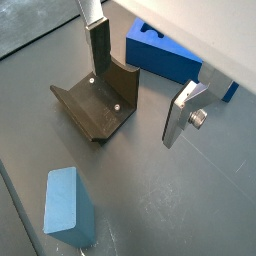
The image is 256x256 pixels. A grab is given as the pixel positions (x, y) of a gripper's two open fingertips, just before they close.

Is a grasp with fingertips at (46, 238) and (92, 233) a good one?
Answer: Yes

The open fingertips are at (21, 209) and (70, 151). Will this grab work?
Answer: No

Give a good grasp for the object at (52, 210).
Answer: [[36, 219], [104, 198]]

